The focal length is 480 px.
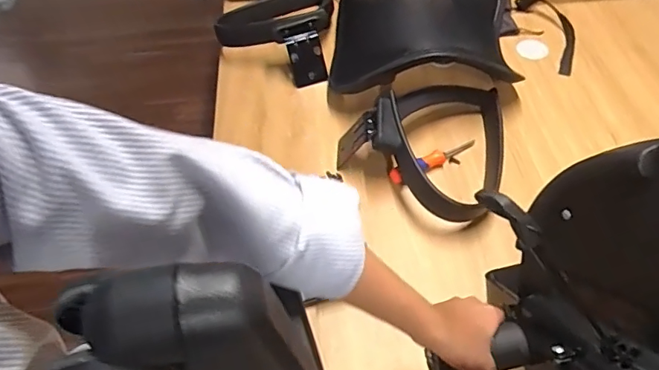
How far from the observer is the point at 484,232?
801 millimetres

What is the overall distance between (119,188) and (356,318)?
0.50 metres

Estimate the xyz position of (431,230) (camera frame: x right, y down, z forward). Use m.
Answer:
(0.176, 0.079, 0.829)

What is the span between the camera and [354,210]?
41.1 cm

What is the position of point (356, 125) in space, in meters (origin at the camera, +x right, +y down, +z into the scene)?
(0.050, -0.109, 0.883)

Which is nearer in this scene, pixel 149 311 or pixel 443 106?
pixel 149 311

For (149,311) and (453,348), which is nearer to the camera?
(149,311)

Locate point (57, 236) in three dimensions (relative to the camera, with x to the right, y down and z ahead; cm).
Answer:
(-15.3, 2.9, 27.1)

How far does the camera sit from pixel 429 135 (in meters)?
0.92

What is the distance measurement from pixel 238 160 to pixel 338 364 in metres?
0.41

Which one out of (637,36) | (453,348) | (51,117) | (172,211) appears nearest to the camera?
(51,117)

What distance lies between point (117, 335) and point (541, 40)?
46.11 inches

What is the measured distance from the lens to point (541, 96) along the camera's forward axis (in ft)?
3.31

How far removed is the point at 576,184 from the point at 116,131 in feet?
1.39

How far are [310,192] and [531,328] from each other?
1.077 ft

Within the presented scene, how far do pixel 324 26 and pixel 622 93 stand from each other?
65.6 cm

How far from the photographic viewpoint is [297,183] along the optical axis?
40.8cm

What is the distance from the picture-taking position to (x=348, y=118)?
3.277 feet

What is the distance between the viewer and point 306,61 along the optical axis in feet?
3.45

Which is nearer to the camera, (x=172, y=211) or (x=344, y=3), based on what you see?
(x=172, y=211)

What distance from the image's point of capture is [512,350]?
51.6cm

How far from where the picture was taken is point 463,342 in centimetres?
45.7

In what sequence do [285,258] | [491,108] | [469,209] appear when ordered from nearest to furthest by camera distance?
1. [285,258]
2. [469,209]
3. [491,108]
